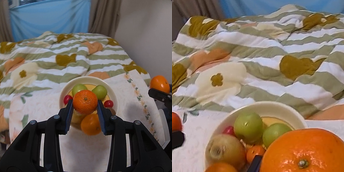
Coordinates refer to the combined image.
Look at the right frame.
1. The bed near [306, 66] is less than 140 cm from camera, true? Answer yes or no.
yes
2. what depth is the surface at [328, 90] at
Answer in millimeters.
around 544 mm
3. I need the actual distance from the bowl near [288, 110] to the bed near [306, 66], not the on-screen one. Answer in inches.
around 16.1 in
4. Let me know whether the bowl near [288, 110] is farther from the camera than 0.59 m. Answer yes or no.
no
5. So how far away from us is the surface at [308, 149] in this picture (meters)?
around 0.087 m
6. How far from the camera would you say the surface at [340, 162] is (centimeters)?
around 7.8 cm
